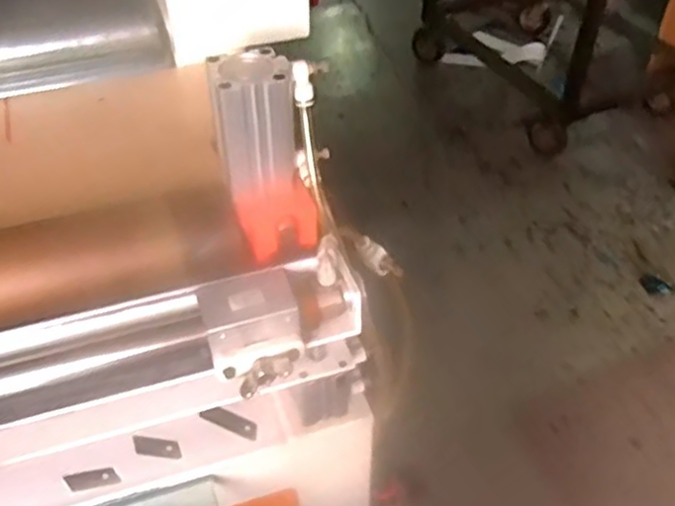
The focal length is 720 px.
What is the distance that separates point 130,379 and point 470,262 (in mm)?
1535

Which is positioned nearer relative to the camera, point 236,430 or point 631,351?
point 236,430

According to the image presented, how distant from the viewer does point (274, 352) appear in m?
0.550

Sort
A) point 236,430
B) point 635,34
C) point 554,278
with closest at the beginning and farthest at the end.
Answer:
point 236,430
point 554,278
point 635,34

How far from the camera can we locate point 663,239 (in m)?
2.071

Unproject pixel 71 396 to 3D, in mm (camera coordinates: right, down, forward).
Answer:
(-206, 112, 556)

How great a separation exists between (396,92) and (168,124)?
1.614 meters

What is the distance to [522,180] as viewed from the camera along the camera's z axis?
2.207m

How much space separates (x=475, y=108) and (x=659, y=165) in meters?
0.717

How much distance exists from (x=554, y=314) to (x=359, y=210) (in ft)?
1.930

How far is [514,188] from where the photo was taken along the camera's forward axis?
2.173 meters

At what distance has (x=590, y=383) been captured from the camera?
172.1 centimetres

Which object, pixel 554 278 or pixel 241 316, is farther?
pixel 554 278

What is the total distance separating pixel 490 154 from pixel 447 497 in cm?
136.2

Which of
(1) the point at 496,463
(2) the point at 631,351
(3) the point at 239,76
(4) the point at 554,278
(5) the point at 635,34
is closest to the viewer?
(3) the point at 239,76

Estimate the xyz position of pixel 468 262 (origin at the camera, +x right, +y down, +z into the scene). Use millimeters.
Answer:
(366, 26, 2000)

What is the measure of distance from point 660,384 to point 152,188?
1316 millimetres

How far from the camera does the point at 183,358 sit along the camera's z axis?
1.875 feet

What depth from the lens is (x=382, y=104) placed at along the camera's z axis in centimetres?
250.7

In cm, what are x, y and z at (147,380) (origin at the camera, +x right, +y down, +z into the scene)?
(-14.9, 10.1, 56.4)

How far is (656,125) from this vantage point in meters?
2.556

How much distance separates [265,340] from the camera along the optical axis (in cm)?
55.2

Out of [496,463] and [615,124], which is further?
[615,124]
